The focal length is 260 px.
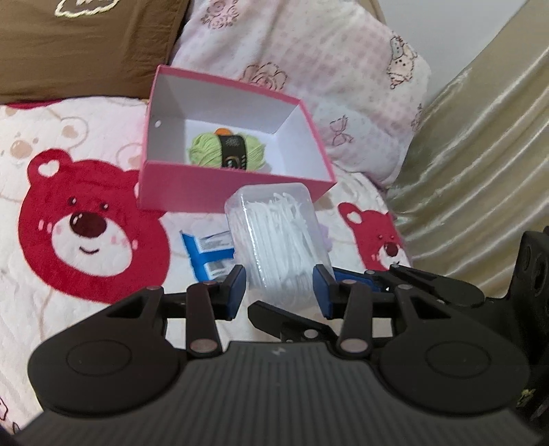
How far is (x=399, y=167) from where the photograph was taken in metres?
0.671

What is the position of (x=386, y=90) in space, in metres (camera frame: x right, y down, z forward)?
(0.263, -0.292, 0.528)

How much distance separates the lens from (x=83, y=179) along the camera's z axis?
0.932 feet

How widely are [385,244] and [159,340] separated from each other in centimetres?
55.3

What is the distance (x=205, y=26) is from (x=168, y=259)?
16.47 inches

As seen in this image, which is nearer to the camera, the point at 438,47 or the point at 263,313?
the point at 263,313

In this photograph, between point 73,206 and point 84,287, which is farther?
point 73,206

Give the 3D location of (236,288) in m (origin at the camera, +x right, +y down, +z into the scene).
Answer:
(-0.020, 0.038, 0.120)

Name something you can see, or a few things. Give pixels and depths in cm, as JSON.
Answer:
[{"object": "open pink cardboard box", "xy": [178, 190], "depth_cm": 30.4}, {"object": "bear-print bedspread", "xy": [86, 240], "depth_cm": 25.1}]

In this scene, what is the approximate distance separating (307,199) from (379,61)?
1.631 ft

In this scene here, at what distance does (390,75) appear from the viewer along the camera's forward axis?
51.3cm

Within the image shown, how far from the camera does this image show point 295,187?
179 mm

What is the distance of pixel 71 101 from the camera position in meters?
0.316

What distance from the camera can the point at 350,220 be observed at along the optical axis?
525 millimetres

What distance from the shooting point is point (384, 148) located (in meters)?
0.599

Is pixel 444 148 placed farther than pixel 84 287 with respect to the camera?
Yes

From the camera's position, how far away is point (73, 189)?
0.883 feet

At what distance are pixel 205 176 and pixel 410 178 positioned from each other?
86.7cm
